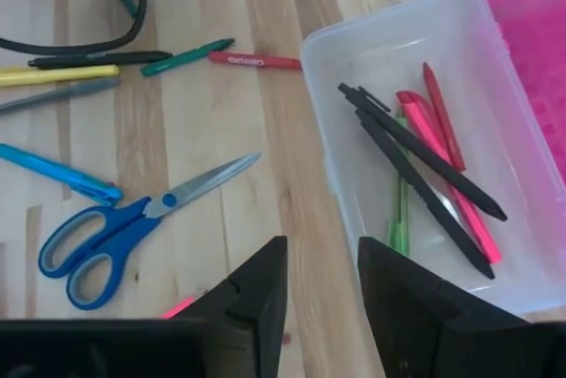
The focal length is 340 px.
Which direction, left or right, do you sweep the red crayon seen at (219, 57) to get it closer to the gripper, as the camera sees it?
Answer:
right
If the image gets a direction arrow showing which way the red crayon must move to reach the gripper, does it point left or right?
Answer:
right
